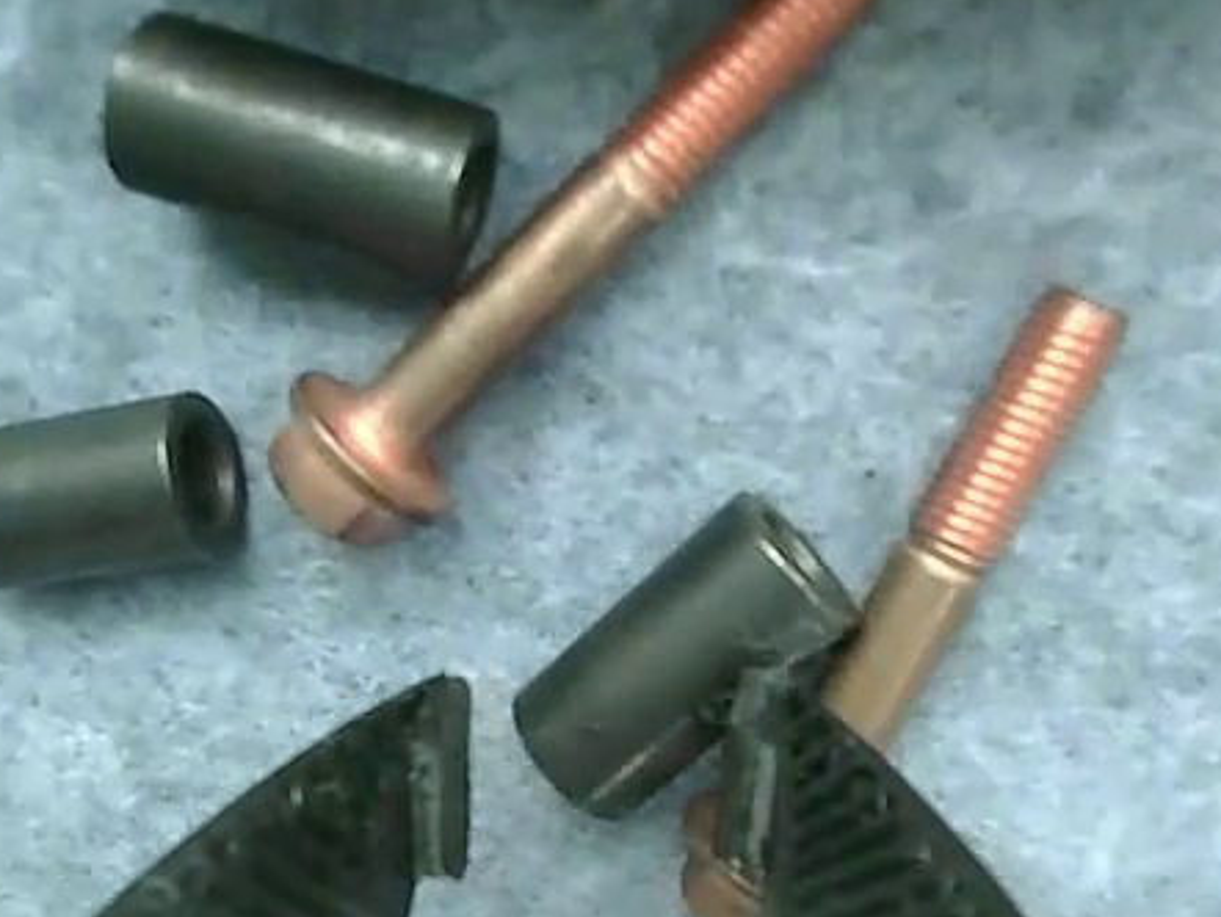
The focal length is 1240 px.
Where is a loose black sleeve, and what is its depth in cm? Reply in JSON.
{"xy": [683, 653], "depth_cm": 12.3}
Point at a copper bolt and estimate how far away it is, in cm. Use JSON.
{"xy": [951, 504], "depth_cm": 12.3}
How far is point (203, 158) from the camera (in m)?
0.117
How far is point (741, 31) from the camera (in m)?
0.116
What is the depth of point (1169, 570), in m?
0.129
